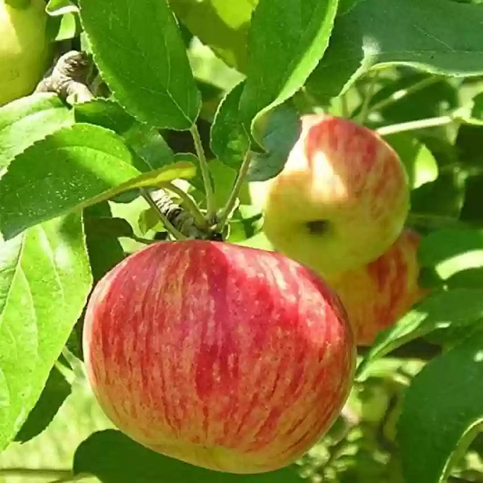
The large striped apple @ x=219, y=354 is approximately 7.8 cm in width.
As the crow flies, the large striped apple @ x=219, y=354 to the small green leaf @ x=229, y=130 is 6.8 cm.
